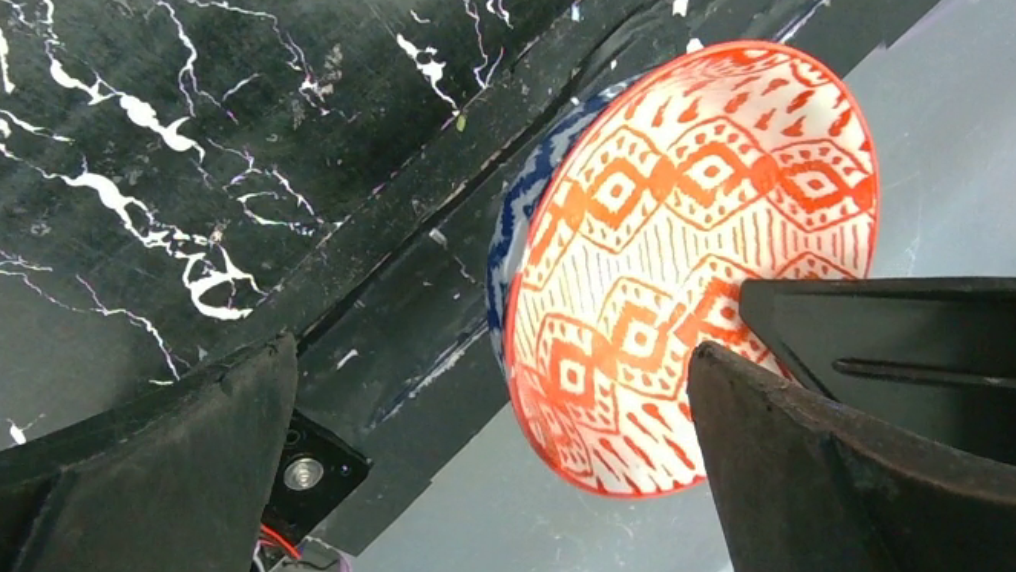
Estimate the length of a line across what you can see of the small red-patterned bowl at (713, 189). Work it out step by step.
Actual span ≈ 11.4 cm
Edges: (532, 445), (829, 72)
Span in pixels = √((829 − 532)² + (445 − 72)²) = 477 px
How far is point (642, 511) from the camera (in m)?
0.508
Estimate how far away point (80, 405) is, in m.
0.286
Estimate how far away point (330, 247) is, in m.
0.308
